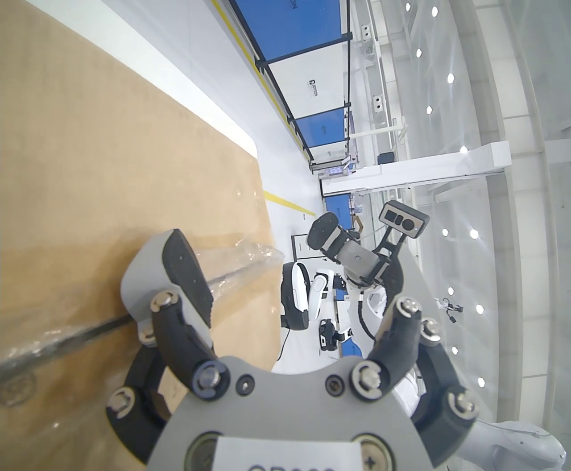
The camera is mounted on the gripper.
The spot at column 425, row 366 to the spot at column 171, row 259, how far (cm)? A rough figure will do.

11 centimeters.

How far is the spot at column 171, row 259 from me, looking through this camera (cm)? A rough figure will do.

9 centimeters.

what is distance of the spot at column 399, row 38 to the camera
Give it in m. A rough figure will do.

5.36 meters.

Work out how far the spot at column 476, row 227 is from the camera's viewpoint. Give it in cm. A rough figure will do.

544 centimeters.

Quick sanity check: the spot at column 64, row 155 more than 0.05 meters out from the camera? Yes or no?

Yes.

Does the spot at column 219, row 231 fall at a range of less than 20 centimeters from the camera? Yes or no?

Yes.

